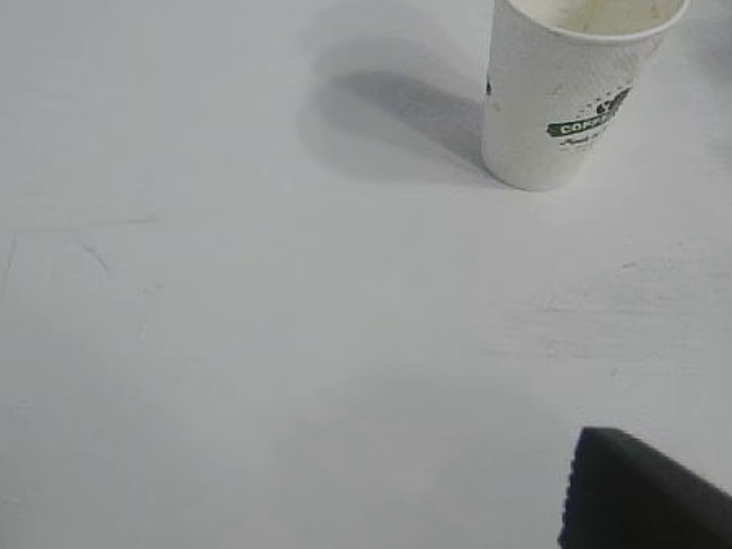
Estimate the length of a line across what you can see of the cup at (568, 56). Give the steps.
Actual size ≈ 7.2 cm
Edges: (493, 6), (627, 95)
Size in pixels = √((627 - 493)² + (95 - 6)²) = 161 px
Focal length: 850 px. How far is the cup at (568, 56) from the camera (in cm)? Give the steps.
Distance = focal length × actual size / size in pixels = 850 × 7.2 / 161 = 38.0 cm
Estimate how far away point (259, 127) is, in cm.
46.8
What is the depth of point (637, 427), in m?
0.368
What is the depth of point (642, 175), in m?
0.446
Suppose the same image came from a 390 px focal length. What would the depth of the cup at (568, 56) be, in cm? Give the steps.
Distance = focal length × actual size / size in pixels = 390 × 7.2 / 161 = 17.4 cm
